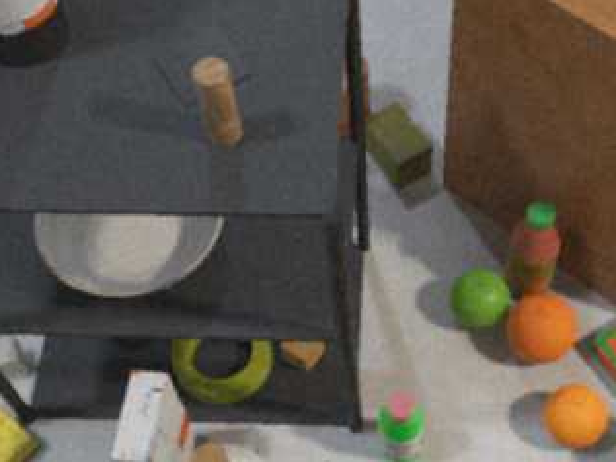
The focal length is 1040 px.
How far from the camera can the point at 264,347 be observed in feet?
3.907

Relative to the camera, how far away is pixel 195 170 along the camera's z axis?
82.6 cm

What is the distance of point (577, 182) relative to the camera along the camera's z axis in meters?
1.105

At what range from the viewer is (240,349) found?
121.9 centimetres

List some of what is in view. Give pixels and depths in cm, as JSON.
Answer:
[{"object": "box", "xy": [153, 439], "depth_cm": 99.8}, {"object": "plug", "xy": [6, 355], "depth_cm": 119.8}, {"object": "bottle", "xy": [400, 429], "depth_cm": 105.8}]

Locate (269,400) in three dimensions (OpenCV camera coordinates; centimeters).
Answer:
(-4.4, 19.4, 118.1)

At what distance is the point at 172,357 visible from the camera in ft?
3.916

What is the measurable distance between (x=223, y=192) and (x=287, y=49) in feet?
0.491

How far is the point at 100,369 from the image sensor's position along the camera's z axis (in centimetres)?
122.0

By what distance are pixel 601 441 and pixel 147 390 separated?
0.503 meters

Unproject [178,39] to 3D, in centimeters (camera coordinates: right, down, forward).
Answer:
(-10.9, -16.1, 90.0)

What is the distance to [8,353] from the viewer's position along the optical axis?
3.936ft

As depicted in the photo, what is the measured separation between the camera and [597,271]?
1194mm
